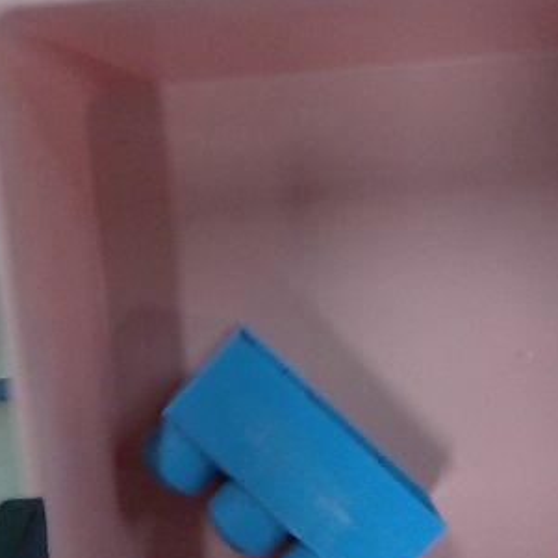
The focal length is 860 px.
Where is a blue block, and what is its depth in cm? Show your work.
Position in the image: (312, 482)
Edge pixels: (234, 547), (348, 423)
Size in pixels = sqrt((348 - 234)^2 + (547 - 423)^2) = 168 px
Actual size ≈ 6.2 cm
Distance from the camera = focal length * actual size / size in pixels = 860 * 6.2 / 168 = 31.7 cm
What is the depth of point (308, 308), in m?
0.35
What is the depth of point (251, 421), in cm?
31.1
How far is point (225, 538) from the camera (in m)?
0.32
